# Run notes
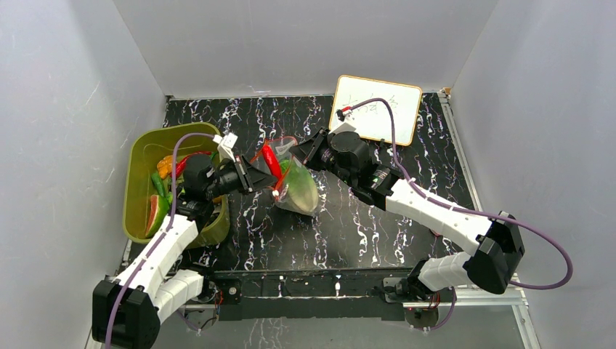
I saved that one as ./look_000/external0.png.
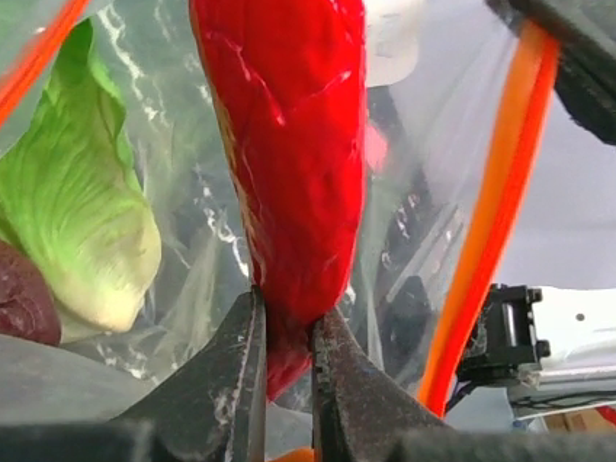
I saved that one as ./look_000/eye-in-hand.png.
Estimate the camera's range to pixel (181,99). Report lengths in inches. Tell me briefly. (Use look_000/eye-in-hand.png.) About 17.9 inches.
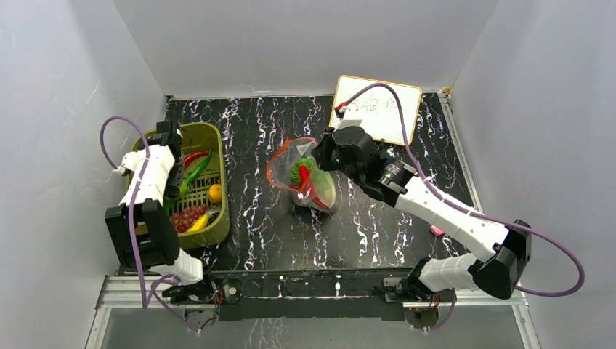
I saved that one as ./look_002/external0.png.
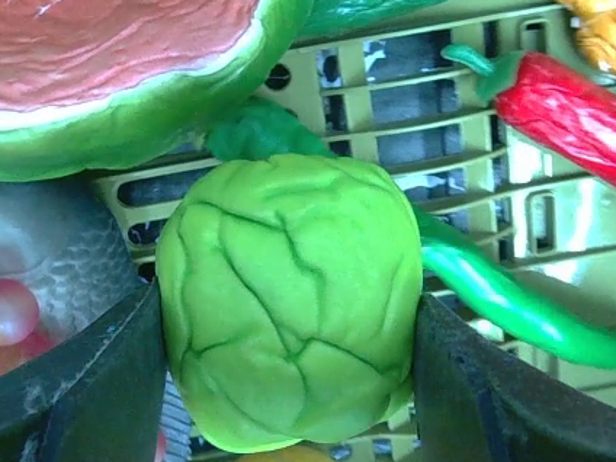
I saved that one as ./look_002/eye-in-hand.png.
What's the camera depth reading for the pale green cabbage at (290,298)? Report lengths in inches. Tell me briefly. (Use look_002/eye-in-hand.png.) 4.7 inches, roughly.
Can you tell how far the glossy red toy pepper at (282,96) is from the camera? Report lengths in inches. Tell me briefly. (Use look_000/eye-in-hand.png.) That's 3.7 inches.
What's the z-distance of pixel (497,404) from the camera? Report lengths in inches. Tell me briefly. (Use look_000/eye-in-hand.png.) 31.3 inches from the camera.
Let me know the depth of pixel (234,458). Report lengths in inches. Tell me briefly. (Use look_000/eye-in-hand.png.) Approximately 3.1 inches.
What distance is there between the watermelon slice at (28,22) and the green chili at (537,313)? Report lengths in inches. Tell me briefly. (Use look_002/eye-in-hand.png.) That's roughly 7.3 inches.
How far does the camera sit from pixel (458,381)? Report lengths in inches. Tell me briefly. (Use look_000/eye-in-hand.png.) Pixel (458,381) sits about 22.3 inches away.
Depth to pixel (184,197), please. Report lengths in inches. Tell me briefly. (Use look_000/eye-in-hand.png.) 17.2 inches, roughly.
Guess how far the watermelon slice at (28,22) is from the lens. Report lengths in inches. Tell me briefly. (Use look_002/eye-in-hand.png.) It's 5.7 inches away.
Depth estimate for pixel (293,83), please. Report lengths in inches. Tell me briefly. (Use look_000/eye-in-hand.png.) Close to 3.6 inches.
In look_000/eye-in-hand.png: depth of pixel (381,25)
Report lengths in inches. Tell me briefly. Looks like 5.8 inches.
